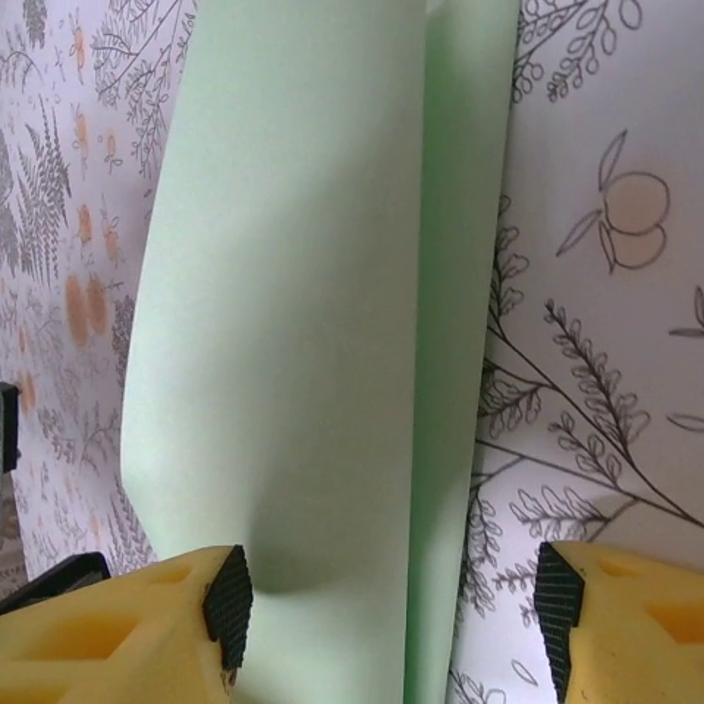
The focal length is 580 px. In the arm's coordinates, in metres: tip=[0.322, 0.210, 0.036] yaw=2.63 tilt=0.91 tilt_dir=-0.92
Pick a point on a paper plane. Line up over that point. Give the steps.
Paper plane: at (297, 294)
Going straight down, the gripper lands at: (394, 569)
Error right in the image ≈ -0.004 m
Error up in the image ≈ 0.045 m
Image right, in the arm's axes = (cos(yaw), sin(yaw)) = (cos(2.63), sin(2.63)) = (-0.872, 0.490)
Image up, in the arm's axes = (-sin(yaw), cos(yaw)) = (-0.490, -0.872)
Move = error right × image right + error up × image up = -0.004 × (-0.872, 0.490) + 0.045 × (-0.490, -0.872) = (-0.019, -0.041) m
Target = tip + move = (0.322, 0.210) + (-0.019, -0.041) = (0.303, 0.169) m
Length of the move = √((-0.019)² + (-0.041)²) = 0.045 m
Lined up already (within 0.02 m)? 0.045 ≥ 0.02, so no
